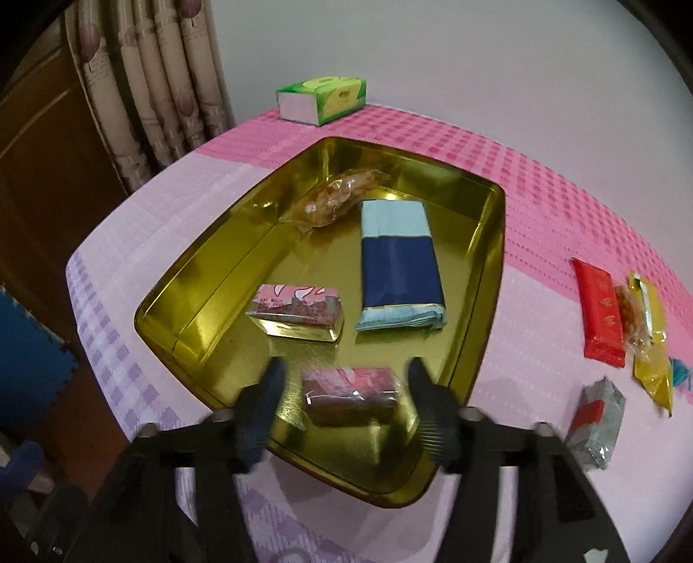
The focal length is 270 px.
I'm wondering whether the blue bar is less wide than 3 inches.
Yes
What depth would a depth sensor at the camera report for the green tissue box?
About 13.0 inches
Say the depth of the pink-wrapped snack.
About 5.6 inches
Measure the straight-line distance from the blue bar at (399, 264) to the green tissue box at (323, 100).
About 12.7 inches
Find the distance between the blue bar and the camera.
About 7.0 inches
